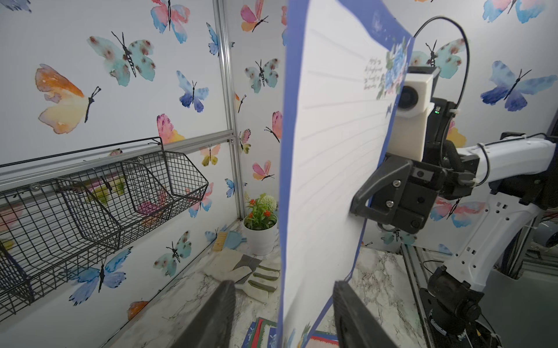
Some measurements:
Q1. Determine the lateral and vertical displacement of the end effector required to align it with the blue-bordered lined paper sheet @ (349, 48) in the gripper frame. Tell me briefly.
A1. Shift 26 millimeters right and 95 millimeters up.

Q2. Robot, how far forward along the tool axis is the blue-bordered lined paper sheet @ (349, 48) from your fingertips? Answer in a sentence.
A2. Along the tool axis, the blue-bordered lined paper sheet @ (349, 48) sits beyond the tool tip by 24 millimeters.

